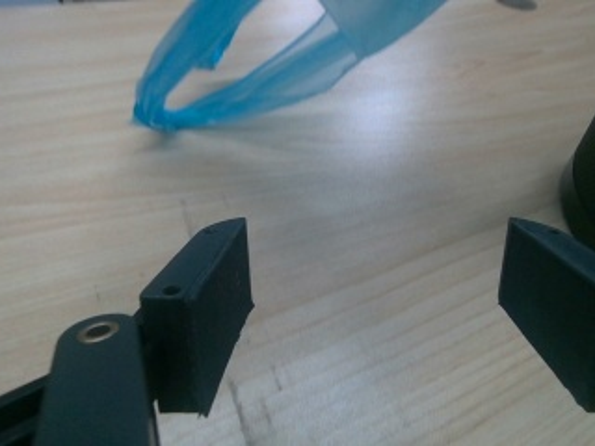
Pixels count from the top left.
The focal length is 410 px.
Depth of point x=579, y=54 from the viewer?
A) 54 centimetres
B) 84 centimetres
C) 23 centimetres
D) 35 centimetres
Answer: D)
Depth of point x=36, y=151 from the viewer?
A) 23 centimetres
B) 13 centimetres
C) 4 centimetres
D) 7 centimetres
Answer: A)
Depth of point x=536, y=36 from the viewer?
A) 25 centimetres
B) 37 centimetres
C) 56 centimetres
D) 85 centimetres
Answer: B)
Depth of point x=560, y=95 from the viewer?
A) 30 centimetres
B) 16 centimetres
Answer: A)
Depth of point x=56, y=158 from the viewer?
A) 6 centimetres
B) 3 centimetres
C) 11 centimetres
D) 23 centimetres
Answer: D)
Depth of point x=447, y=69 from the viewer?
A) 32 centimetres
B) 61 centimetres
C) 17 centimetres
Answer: A)
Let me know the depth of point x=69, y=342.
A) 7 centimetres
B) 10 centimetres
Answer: A)
